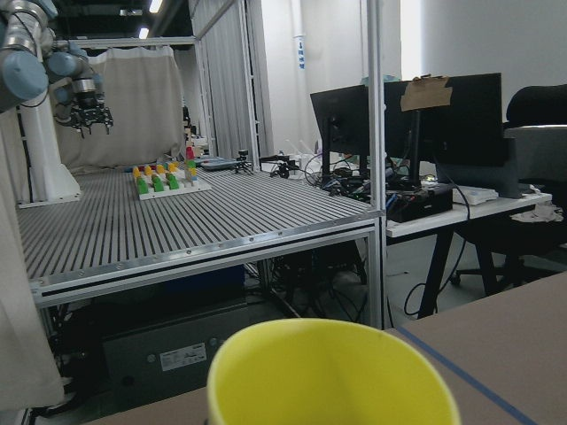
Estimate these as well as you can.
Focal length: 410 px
Question: Tell me the distance between the camera and the spot at pixel (502, 321). [mm] Roughly is fine.
Answer: around 552 millimetres

Question: How much distance lies between the spot at pixel (396, 216) and the spot at pixel (342, 208), point to point (mm)? Roughly is fine.
Answer: around 174 millimetres

Question: In this picture, how far from the camera is the spot at pixel (98, 276) (mm)? Roughly is fine.
Answer: around 866 millimetres

Question: Let me know the depth of the spot at pixel (396, 216). [mm] Roughly is fine.
Answer: around 1197 millimetres

